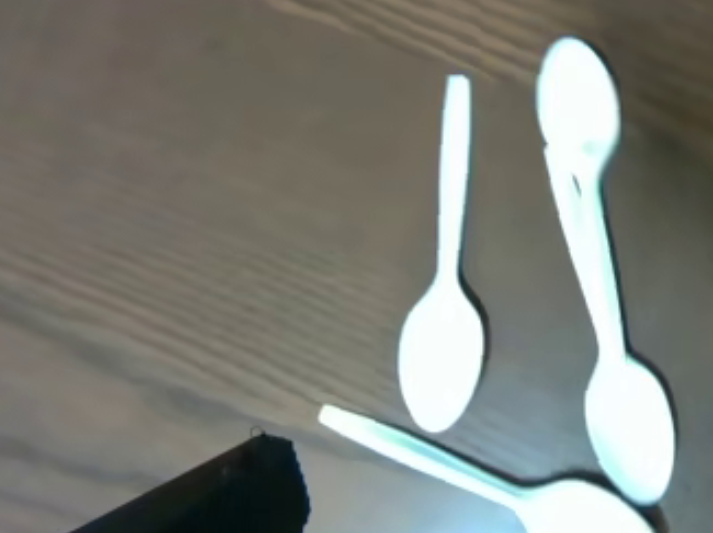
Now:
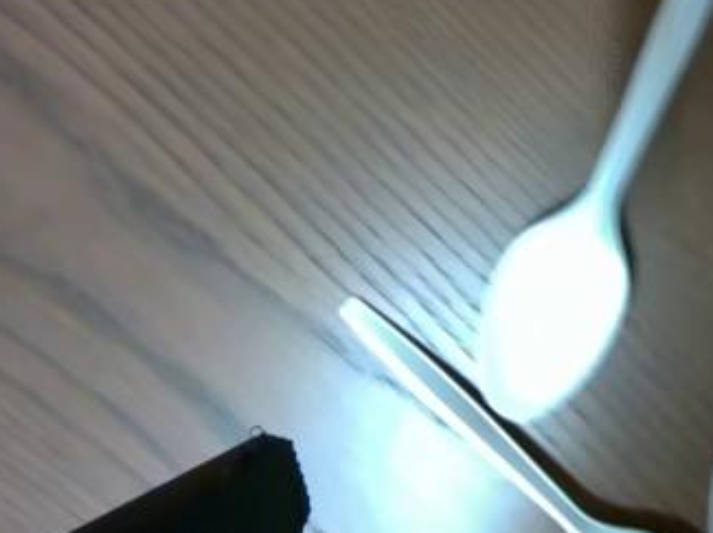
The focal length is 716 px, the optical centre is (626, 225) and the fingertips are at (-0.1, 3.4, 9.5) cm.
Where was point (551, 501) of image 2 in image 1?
[488, 487]
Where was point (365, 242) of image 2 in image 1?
[319, 367]
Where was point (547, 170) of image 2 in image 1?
[413, 275]
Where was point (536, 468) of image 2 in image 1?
[472, 470]
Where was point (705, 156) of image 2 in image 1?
[499, 230]
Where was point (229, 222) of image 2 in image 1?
[232, 388]
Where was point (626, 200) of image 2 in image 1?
[464, 272]
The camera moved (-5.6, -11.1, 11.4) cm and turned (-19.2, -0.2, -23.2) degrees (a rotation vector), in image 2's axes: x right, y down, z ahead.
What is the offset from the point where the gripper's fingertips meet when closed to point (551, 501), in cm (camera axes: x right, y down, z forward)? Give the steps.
In image 1: (488, 487)
Lens distortion: small
Without the rotation = (488, 487) rotated by (19.2, 0.2, 23.2) degrees = (456, 172)
Shift in y = 172 - 501 = -329 px
Pixels from centre = 172 - 225 = -53 px
Depth = (focal length × move down - pixels from centre × move ahead) / shift = (716 × (-11.1) - (-53) × 11.4) / (-329) = (-7947.6 - (-604.2)) / (-329) = -7343.4 / (-329) = 22.3 cm
Right of the camera = (x - centre x) × depth / focal length = (551 - 626) × 22.3 / 716 = -2.3 cm
Down from the camera = (y - centre y) × depth / focal length = (501 - 225) × 22.3 / 716 = 8.6 cm
From the fingertips = (right, down, depth) - fingertips = (-2.3, 8.6, 22.3) - (-0.1, 3.4, 9.5) = (-2.2, 5.2, 12.8) cm
Between the fingers? no
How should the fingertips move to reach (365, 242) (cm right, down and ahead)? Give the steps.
In image 1: (319, 367)
Lens distortion: small
Without the rotation = (319, 367) rotated by (19.2, 0.2, 23.2) degrees = (333, -4)
Shift in y = -4 - 242 = -246 px
Pixels from centre = -4 - 225 = -229 px
Depth = (focal length × move down - pixels from centre × move ahead) / shift = (716 × (-11.1) - (-229) × 11.4) / (-246) = (-7947.6 - (-2610.6)) / (-246) = -5337 / (-246) = 21.7 cm
Right of the camera = (x - centre x) × depth / focal length = (365 - 626) × 21.7 / 716 = -7.9 cm
Down from the camera = (y - centre y) × depth / focal length = (242 - 225) × 21.7 / 716 = 0.5 cm
From the fingertips = (right, down, depth) - fingertips = (-7.9, 0.5, 21.7) - (-0.1, 3.4, 9.5) = (-7.8, -2.9, 12.2) cm
Between the fingers? no
